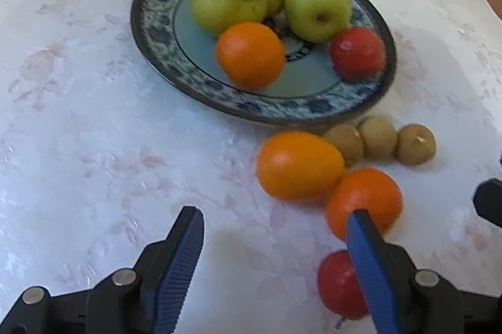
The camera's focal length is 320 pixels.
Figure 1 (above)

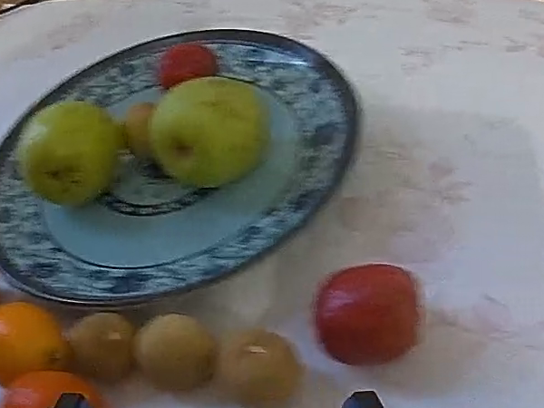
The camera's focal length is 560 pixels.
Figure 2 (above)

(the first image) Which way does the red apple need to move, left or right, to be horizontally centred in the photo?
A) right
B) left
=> B
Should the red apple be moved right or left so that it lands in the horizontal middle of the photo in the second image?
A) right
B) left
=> B
